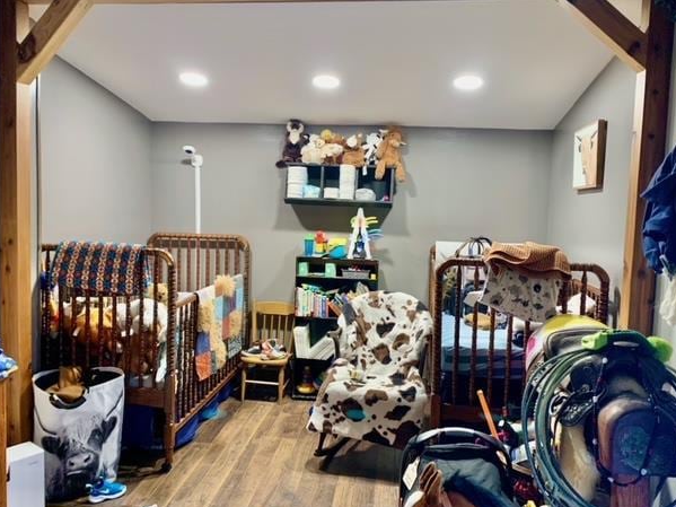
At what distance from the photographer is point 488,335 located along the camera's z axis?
2816mm

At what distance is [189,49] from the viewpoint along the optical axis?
2.77 metres

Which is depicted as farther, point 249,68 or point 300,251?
point 300,251

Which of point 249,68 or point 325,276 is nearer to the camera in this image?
point 249,68

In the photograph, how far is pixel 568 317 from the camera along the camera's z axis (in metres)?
1.78

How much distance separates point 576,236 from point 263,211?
2.39 m

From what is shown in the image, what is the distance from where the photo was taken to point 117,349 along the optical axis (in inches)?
100

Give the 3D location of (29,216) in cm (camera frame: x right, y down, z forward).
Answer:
(-145, -18, 229)

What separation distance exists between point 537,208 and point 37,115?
339 centimetres

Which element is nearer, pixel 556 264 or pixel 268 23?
pixel 556 264

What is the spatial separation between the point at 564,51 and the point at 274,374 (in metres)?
3.00

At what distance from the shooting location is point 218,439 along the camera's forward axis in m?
2.97

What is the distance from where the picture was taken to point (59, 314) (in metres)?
2.50

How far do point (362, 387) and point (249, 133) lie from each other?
93.2 inches

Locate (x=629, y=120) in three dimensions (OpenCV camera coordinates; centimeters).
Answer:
(139, -64, 226)

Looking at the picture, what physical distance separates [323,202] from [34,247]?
2.07 metres

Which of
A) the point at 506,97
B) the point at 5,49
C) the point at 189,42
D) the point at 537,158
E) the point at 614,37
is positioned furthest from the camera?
the point at 537,158

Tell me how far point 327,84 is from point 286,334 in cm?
205

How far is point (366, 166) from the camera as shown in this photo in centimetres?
376

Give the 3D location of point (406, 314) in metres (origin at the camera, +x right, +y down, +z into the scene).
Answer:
(0.46, 0.41, 3.20)

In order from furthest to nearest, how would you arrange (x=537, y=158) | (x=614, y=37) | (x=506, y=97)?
(x=537, y=158) → (x=506, y=97) → (x=614, y=37)

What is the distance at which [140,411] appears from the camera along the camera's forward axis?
269 cm

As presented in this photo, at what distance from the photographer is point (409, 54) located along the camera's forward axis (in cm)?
265
